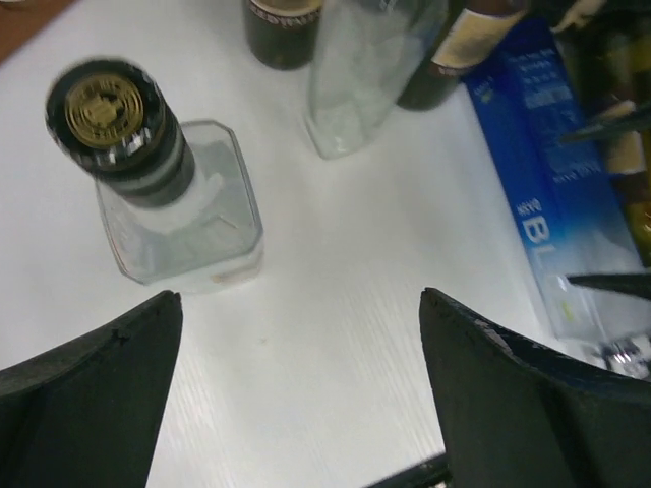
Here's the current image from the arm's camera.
Which way should the camera turn, right or left, for the tan label at column 479, row 29 to still be visible after whatever is at the centre of the current view has left the frame?
1. left 2. right
2. right
If you numbered the wine bottle at column 281, row 20 and the tan label at column 479, row 29 from right to left, which would get number 1: the tan label at column 479, row 29 or the wine bottle at column 281, row 20?
1. the wine bottle 2. the tan label
2. the tan label
